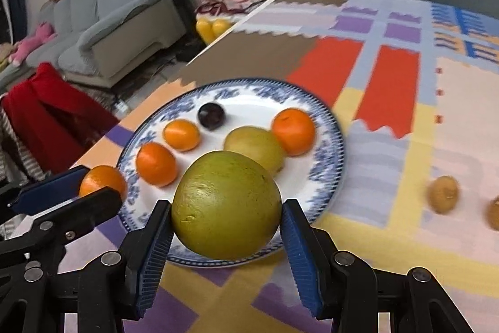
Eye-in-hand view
Operator: 0.7 in of clearance, enough for the large green fruit @ (x=226, y=208)?
Robot: nope
Operator: farther from camera: the blue-and-white plate or the small brown fruit @ (x=444, y=192)?
Robot: the blue-and-white plate
Operator: Range to the large green fruit @ (x=226, y=208), in inches?
Robot: 3.8 in
